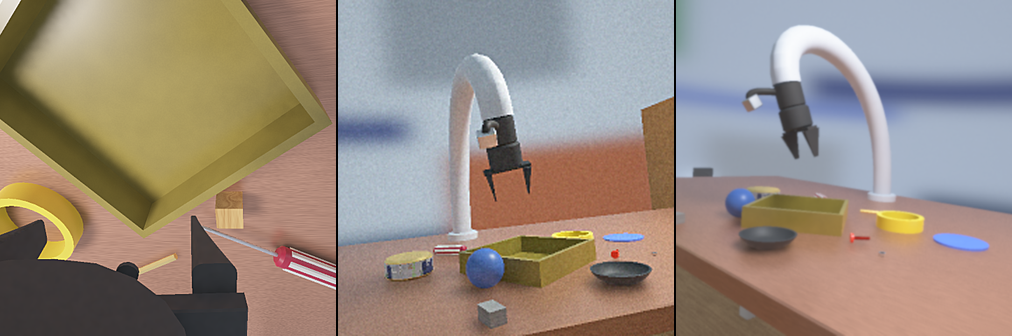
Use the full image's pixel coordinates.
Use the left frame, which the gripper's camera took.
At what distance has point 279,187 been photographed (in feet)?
0.834

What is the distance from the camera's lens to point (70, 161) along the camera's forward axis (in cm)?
24.5

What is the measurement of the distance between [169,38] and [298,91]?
0.293 ft

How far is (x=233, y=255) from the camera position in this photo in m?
0.315

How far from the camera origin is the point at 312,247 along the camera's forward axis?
288mm

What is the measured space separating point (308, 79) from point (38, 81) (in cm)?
19.6

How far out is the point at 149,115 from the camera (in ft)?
0.770

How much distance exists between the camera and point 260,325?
38.4 centimetres

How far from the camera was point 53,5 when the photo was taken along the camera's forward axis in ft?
0.662

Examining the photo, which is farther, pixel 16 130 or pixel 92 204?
pixel 92 204

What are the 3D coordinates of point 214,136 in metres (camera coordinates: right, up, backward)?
(0.036, 0.025, -0.234)

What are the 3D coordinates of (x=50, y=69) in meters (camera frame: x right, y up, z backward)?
(-0.085, 0.072, -0.228)

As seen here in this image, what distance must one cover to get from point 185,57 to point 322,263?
0.752ft

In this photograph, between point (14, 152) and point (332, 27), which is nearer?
point (332, 27)

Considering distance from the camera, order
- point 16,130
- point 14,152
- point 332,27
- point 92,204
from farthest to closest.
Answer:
1. point 92,204
2. point 14,152
3. point 16,130
4. point 332,27

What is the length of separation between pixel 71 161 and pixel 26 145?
3.3 centimetres

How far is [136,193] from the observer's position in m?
0.281
